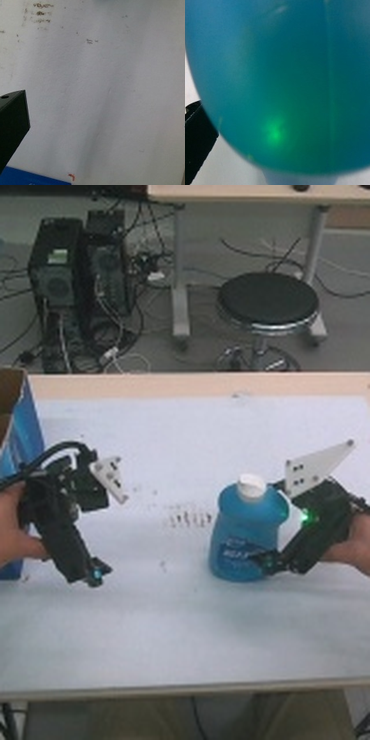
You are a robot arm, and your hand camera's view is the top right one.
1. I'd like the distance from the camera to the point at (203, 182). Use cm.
~16.1 cm
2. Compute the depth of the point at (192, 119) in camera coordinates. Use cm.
~7.6 cm
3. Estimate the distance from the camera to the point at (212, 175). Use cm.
~16.3 cm
